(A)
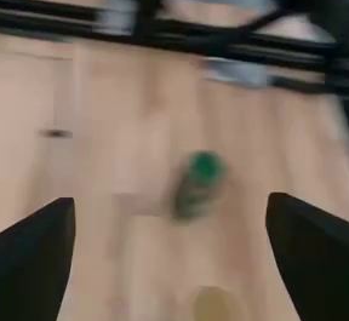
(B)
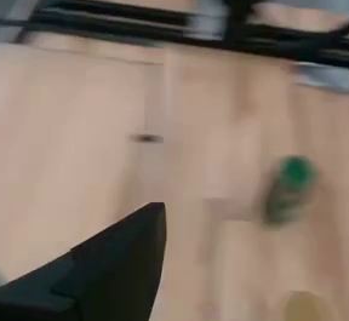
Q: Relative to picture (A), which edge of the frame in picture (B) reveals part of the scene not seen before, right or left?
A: left
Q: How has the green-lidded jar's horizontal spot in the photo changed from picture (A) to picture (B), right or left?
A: right
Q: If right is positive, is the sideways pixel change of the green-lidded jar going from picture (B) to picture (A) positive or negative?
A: negative
